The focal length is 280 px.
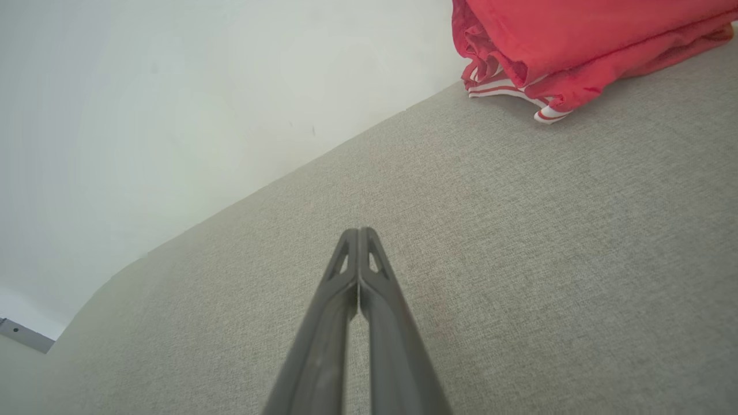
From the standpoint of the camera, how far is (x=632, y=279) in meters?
0.131

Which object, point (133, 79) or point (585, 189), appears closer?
point (585, 189)

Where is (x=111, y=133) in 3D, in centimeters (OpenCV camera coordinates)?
(-54.4, -20.3, 57.5)

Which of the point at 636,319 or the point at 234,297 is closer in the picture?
the point at 636,319

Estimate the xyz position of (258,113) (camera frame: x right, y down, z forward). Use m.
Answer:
(-0.228, -0.238, 0.575)

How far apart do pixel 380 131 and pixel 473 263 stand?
0.904ft

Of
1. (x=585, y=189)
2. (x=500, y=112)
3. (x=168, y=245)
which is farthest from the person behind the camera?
(x=168, y=245)

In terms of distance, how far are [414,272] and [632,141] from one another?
167 millimetres

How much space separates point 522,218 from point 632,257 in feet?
0.192

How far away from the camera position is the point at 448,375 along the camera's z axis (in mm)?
140

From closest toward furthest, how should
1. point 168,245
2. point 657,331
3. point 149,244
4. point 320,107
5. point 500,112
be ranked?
point 657,331 < point 500,112 < point 168,245 < point 320,107 < point 149,244

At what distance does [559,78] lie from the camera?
0.208 meters

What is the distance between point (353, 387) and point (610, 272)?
146 mm

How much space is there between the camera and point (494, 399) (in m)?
0.127

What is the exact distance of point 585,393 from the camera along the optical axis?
11.5 centimetres

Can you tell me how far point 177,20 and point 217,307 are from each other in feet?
1.728

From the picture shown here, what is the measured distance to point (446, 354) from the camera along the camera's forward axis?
0.146 meters

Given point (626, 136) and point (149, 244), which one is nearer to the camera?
point (626, 136)

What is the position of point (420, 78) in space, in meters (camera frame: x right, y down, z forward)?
(0.099, -0.300, 0.556)

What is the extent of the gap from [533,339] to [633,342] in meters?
0.040

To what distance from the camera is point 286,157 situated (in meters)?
0.634

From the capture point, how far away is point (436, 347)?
0.151 meters

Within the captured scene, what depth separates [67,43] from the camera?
0.475 m
